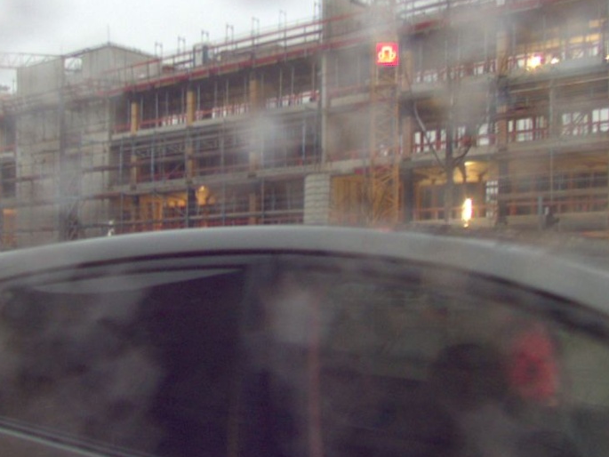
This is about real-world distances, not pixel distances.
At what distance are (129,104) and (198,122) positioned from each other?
27.5 ft

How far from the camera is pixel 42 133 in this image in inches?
2725

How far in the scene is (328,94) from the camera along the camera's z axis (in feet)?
179

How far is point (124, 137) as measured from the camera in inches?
2514

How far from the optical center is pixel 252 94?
189ft

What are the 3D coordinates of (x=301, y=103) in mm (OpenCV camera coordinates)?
(-358, -7792, 58206)

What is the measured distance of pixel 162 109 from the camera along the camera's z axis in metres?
68.8

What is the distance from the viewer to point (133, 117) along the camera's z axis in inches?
2500

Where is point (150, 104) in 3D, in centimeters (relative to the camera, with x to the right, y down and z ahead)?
(-1154, -905, 6587)

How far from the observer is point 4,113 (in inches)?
2740

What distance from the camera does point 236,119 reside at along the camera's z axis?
191ft

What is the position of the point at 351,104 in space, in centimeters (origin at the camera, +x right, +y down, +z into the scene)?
(256, -704, 5333)

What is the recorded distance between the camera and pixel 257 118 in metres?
57.2
